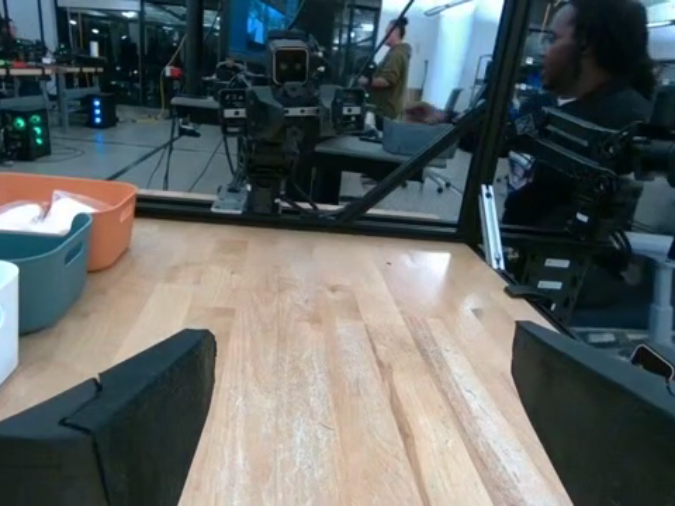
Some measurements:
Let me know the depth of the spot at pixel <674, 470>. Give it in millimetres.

around 65 millimetres

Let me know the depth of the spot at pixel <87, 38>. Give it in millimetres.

around 4507 millimetres

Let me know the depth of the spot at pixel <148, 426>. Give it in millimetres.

around 71 millimetres

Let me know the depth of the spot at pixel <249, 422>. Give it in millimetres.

around 330 millimetres

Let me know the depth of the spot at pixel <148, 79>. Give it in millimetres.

around 4795 millimetres

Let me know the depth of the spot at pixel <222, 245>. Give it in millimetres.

around 648 millimetres

